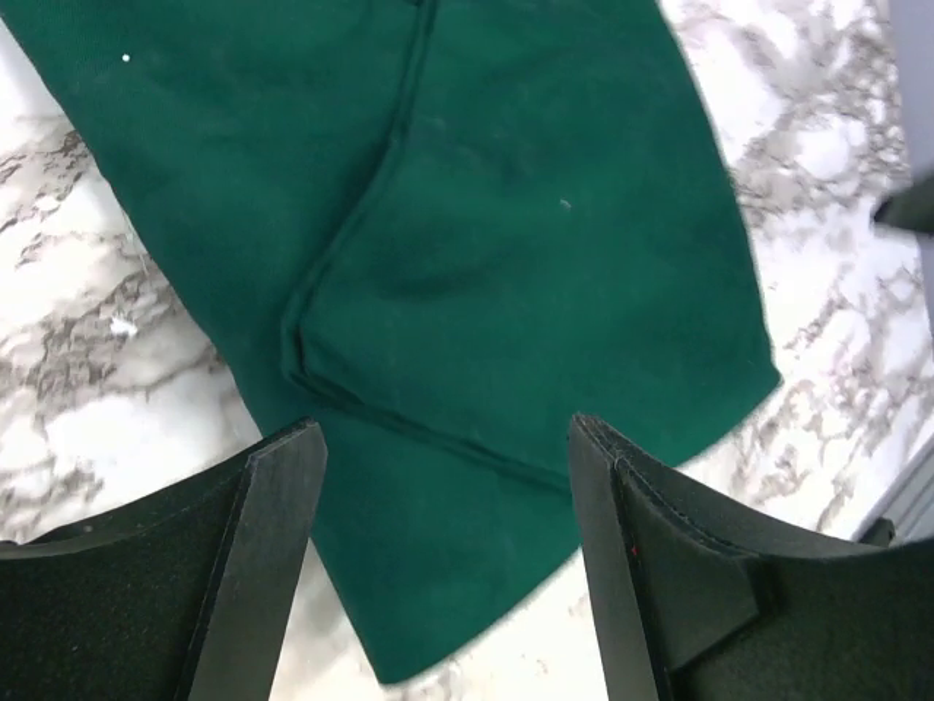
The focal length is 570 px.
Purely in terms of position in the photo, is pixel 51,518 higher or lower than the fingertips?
lower
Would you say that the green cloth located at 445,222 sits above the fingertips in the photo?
yes
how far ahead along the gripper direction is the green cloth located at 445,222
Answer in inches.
3.2
